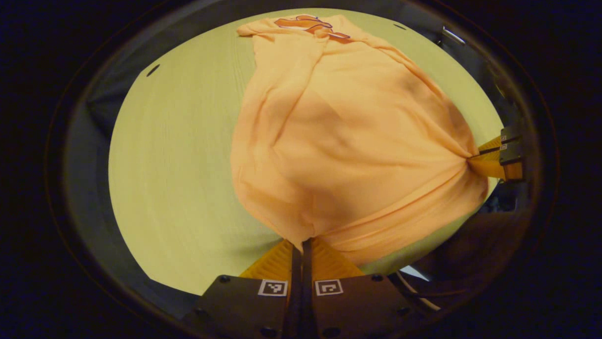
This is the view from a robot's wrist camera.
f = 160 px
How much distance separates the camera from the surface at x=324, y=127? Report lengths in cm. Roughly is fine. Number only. 14
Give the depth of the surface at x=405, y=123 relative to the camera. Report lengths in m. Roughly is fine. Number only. 0.14
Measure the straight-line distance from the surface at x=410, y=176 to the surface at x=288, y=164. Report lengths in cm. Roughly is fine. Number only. 12
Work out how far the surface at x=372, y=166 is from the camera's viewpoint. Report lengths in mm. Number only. 136
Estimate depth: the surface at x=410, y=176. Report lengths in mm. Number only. 134
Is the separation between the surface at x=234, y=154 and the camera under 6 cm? no
